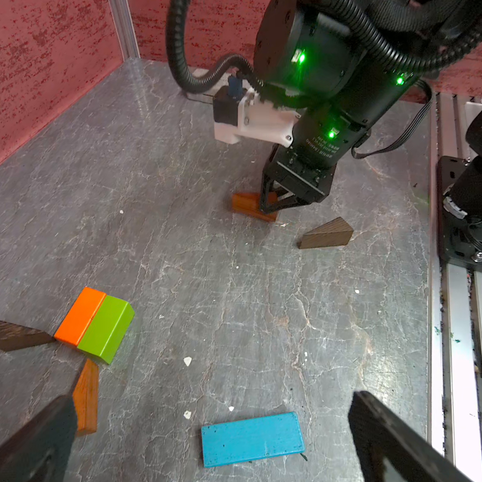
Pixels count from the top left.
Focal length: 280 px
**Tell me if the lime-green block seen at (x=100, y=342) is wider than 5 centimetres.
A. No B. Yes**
A

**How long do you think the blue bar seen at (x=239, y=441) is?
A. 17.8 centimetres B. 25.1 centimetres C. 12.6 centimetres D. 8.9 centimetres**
D

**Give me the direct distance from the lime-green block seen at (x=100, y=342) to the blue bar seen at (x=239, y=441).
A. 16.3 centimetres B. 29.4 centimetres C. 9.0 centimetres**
A

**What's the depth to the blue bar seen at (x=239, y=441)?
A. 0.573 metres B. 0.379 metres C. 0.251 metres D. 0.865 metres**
C

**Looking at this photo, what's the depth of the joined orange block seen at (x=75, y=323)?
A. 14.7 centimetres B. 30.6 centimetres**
B

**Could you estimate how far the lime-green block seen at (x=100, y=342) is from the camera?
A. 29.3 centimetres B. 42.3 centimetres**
A

